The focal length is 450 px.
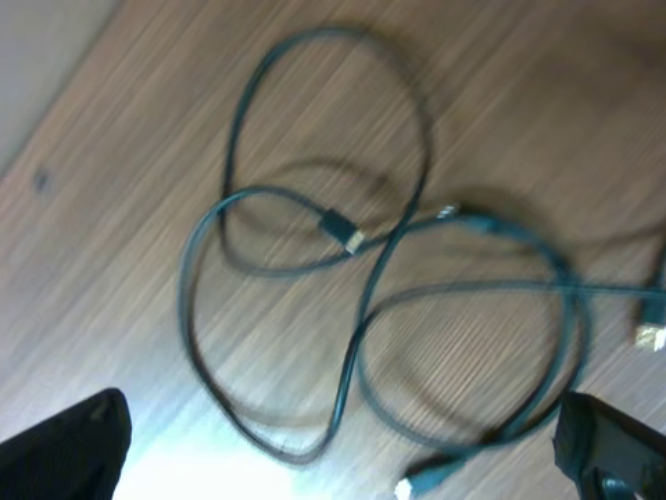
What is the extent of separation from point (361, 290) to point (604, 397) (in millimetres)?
158

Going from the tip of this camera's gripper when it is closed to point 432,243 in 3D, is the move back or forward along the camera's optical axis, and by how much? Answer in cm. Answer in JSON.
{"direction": "forward", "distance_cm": 19.3}

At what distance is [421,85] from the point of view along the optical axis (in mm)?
295

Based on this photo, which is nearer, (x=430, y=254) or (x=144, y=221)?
(x=430, y=254)

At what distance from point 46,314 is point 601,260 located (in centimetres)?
40.2

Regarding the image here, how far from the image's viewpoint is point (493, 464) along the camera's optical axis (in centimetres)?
27.1

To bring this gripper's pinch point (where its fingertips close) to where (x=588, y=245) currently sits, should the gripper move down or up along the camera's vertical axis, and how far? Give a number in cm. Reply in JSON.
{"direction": "up", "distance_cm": 3.8}

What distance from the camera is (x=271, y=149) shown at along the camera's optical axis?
320 millimetres

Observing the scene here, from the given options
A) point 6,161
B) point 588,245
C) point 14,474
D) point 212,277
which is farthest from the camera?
point 6,161

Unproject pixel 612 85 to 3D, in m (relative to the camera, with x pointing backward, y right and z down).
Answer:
(-0.264, 0.170, -0.100)

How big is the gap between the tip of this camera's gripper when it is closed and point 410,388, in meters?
0.204

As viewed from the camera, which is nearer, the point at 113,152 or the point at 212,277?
the point at 212,277

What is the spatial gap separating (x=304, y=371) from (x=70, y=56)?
12.03 inches

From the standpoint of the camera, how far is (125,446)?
95 mm

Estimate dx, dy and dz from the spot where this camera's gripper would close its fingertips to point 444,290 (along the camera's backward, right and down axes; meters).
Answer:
(-0.189, 0.068, -0.009)

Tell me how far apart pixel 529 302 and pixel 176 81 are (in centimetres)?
29.5

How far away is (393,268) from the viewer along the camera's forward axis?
0.293m

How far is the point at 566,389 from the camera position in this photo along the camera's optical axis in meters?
0.263

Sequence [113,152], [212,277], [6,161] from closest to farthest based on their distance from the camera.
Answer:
[212,277], [113,152], [6,161]

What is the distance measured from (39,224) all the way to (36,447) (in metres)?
0.359

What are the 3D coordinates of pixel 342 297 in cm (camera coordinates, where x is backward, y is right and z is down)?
(-30.1, 0.6, 3.2)

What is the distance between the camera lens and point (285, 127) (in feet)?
1.043

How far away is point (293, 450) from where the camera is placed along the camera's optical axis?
304mm

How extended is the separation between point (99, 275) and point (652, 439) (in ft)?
1.195

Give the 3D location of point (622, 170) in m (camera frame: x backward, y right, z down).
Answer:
(-0.261, 0.173, -0.048)

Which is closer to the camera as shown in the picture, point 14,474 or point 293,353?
point 14,474

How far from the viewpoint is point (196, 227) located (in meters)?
0.328
